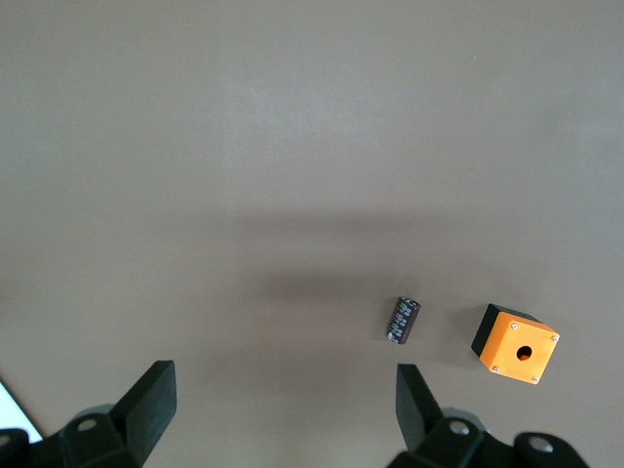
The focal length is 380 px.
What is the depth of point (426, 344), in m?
0.561
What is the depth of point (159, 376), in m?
0.134
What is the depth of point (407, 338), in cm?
53.0
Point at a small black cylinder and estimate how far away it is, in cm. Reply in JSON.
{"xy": [402, 319], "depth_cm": 52.7}
